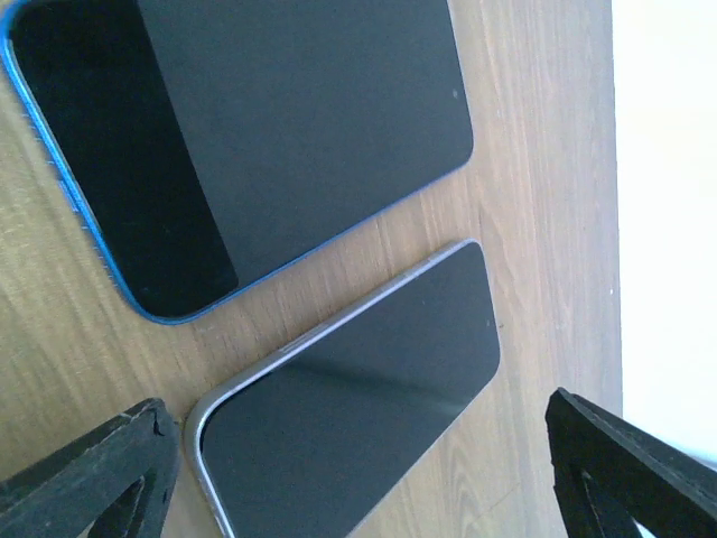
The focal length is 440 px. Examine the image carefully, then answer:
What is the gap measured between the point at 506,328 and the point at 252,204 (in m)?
0.179

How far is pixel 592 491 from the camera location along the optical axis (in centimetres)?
8.1

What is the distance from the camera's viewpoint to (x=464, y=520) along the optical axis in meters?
0.225

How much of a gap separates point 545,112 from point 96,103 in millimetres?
248

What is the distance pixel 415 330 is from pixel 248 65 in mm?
109

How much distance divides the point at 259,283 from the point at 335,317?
3.5cm

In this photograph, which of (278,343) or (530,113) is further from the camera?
(530,113)

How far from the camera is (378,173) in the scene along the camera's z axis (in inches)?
5.67

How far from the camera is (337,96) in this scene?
13.0 cm

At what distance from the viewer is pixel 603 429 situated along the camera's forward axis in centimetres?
7.4

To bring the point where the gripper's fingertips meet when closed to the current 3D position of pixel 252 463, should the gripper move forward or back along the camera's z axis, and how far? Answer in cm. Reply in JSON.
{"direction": "forward", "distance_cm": 2.6}

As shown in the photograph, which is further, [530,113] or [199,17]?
[530,113]

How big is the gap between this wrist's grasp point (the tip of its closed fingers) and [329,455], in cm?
5.7

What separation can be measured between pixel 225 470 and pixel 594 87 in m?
0.349

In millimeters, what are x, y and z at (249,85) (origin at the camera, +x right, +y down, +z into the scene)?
(-28, -47, 110)

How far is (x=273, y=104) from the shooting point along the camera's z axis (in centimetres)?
11.5

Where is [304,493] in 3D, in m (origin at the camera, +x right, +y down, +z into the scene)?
(-0.018, 0.070, 0.137)

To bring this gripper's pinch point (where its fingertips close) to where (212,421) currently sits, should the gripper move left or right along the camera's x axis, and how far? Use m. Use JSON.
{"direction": "left", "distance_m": 0.038}

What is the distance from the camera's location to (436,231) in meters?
0.188

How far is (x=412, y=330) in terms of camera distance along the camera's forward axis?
0.170 metres

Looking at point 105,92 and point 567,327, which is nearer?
point 105,92

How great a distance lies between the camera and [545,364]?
289 mm

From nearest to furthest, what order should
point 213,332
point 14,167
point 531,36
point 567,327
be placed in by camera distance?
point 14,167 → point 213,332 → point 531,36 → point 567,327

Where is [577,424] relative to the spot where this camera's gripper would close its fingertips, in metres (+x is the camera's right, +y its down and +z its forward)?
(0.041, -0.004, -0.013)

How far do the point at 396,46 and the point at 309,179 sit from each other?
2.37 inches

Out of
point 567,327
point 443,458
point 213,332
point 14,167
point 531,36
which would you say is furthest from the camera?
point 567,327

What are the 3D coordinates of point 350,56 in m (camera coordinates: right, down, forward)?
(-0.003, -0.065, 0.133)
